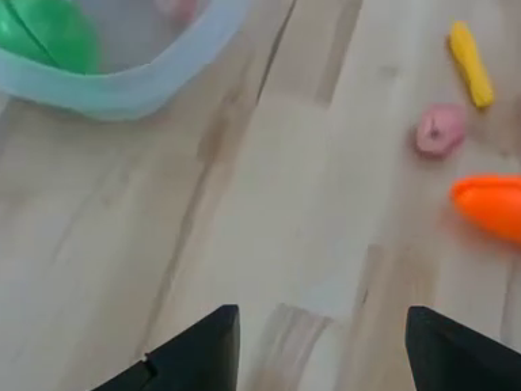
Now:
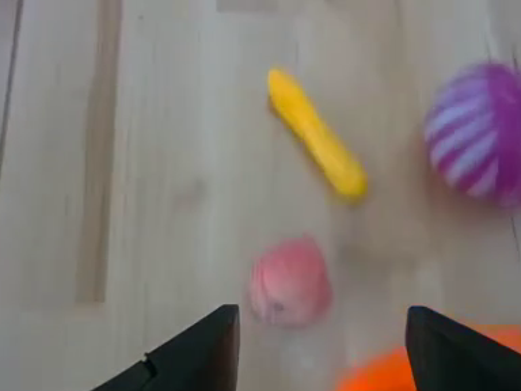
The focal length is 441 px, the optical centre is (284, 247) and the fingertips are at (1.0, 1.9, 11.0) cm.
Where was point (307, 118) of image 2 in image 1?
[469, 51]
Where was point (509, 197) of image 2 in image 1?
out of view
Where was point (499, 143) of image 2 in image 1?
out of view
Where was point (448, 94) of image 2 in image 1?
out of view
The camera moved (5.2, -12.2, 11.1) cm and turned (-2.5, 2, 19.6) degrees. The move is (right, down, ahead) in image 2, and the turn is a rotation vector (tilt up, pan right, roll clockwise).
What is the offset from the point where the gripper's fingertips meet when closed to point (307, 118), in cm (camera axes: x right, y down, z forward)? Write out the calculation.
In image 1: (469, 51)
Lens distortion: small
Corrected for the turn = (469, 51) rotated by (2.5, -2, -19.6) degrees = (375, -19)
Parallax in y = -19 - 118 = -137 px
Pixels from centre = -19 - 247 = -266 px
Depth = (focal length · move down - pixels from centre · move ahead) / parallax = (441 · (-12.2) - (-266) · 11.1) / (-137) = (-5380.2 - (-2952.6)) / (-137) = -2427.6 / (-137) = 17.7 cm
Right of the camera = (x - centre x) · depth / focal length = (307 - 284) · 17.7 / 441 = 0.9 cm
Down from the camera = (y - centre y) · depth / focal length = (118 - 247) · 17.7 / 441 = -5.2 cm
From the fingertips = (right, down, depth) - fingertips = (0.9, -5.2, 17.7) - (1.0, 1.9, 11.0) = (-0.1, -7.1, 6.7) cm
Between the fingers? no
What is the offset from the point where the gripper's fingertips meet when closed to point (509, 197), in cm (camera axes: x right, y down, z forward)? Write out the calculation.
In image 1: out of view, so can't triangulate
Estimated depth ≈ 16.5 cm
Right of the camera = (x - centre x) · depth / focal length = (509 - 284) · 16.5 / 441 = 8.4 cm
Down from the camera = (y - centre y) · depth / focal length = (197 - 247) · 16.5 / 441 = -1.9 cm
From the fingertips = (right, down, depth) - fingertips = (8.4, -1.9, 16.5) - (1.0, 1.9, 11.0) = (7.4, -3.8, 5.5) cm
Between the fingers? no
